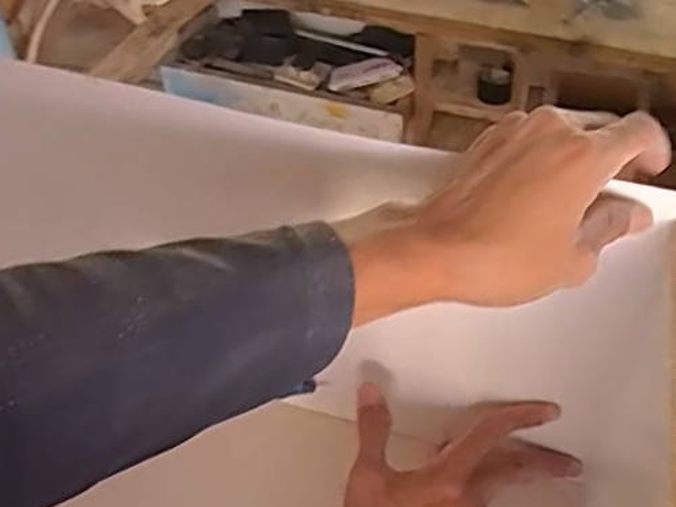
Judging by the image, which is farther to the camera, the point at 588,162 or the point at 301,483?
the point at 301,483

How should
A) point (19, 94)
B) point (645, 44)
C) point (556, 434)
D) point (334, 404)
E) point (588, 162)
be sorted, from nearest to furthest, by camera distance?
point (588, 162)
point (19, 94)
point (556, 434)
point (334, 404)
point (645, 44)

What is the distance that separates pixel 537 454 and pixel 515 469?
0.020 m

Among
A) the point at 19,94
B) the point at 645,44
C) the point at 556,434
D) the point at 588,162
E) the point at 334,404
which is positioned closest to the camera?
the point at 588,162

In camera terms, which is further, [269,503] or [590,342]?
[269,503]

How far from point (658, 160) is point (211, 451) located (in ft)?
1.280

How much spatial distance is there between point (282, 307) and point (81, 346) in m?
0.076

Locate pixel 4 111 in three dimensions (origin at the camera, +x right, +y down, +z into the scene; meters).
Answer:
(-0.210, -0.092, 0.506)

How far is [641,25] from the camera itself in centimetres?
114.8

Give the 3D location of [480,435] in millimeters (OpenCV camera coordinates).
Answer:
(100, 125, 541)

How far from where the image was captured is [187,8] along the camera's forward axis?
1.450m

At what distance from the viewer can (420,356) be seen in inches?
21.71

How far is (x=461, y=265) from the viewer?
13.55 inches

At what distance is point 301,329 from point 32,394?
102 millimetres

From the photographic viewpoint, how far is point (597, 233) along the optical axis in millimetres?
376

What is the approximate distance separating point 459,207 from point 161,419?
156mm

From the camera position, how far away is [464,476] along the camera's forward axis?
52.0 cm

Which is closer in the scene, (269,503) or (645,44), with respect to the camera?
(269,503)

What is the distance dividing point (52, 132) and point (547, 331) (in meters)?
0.351

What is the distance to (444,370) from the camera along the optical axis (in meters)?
0.554

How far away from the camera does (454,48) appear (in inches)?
51.66

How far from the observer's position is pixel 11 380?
0.285 metres

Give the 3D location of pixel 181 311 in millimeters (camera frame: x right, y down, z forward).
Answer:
(-59, 21, 307)
